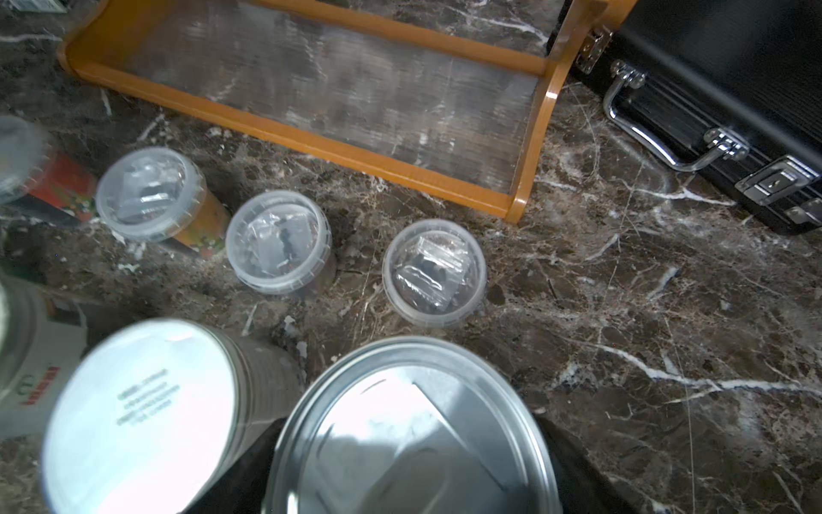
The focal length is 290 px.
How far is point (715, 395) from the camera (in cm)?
22.1
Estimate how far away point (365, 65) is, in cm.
33.0
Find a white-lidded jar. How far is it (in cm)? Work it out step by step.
Location: (278, 238)
Edge pixels: (270, 191), (287, 295)
Size in the image = √((287 - 270)² + (295 - 191)²) = 105 px
True size ≈ 7.0 cm
Distance from the camera = focal length · true size / size in the image = 290 · 7.0 / 105 = 19.3 cm
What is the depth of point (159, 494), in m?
0.12
